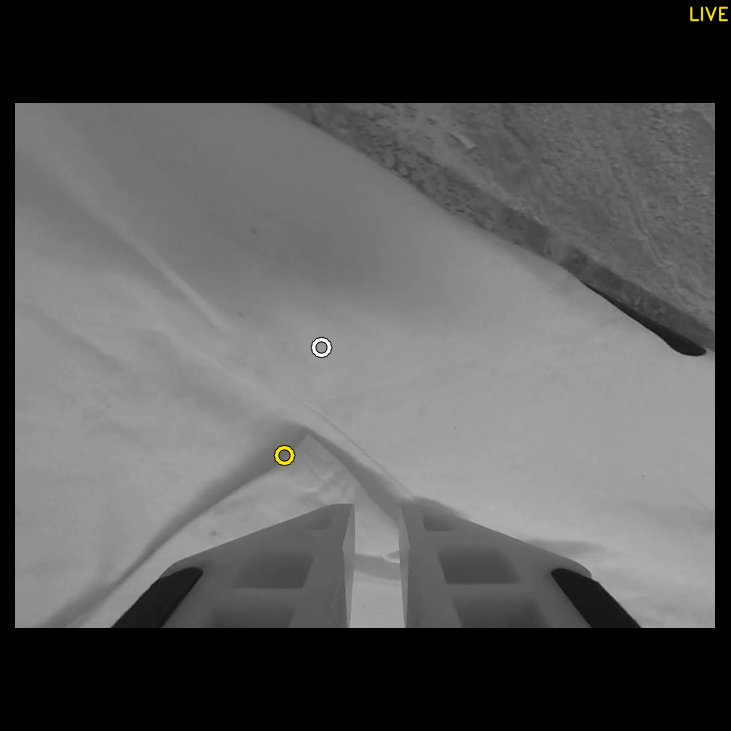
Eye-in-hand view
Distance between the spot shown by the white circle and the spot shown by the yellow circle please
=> 4.5 cm.
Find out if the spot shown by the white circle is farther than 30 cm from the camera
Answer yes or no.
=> No.
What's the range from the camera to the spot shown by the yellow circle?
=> 16.4 cm.
